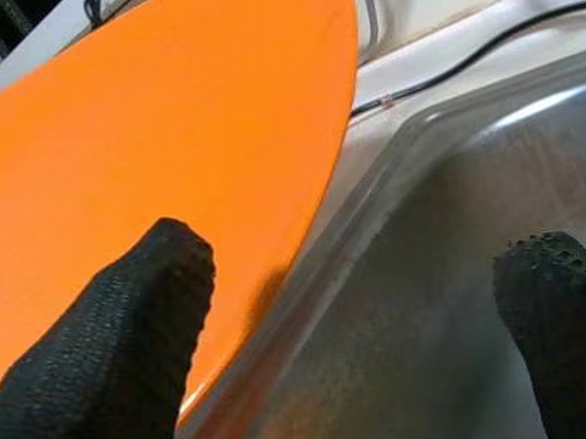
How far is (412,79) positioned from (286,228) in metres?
0.365

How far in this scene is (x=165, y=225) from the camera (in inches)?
3.85

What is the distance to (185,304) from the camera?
88 millimetres

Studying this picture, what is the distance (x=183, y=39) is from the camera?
0.215 meters

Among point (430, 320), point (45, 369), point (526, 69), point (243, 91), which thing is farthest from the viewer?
point (526, 69)

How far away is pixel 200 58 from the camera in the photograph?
0.663 ft

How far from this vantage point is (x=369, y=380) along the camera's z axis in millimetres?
288

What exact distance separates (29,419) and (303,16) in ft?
0.492

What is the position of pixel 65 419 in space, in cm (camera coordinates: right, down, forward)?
(-2.3, 2.0, 5.9)

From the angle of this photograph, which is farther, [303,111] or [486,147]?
[486,147]

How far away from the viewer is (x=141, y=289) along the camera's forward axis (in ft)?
0.250

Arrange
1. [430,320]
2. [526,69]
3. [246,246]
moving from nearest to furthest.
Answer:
1. [246,246]
2. [430,320]
3. [526,69]

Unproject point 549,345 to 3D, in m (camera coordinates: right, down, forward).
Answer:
(0.037, 0.018, 0.082)

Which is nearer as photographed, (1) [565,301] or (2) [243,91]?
(1) [565,301]

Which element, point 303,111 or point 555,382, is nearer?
point 555,382

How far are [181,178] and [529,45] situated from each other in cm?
32.7

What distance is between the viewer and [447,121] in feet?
1.242

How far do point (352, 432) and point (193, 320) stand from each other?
203mm

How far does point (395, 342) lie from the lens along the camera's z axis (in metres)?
0.306

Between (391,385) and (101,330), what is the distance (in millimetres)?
250

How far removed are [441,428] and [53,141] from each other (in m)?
0.244

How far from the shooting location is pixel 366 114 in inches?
19.76

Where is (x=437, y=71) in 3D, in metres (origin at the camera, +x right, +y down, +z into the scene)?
(0.116, -0.120, 0.457)
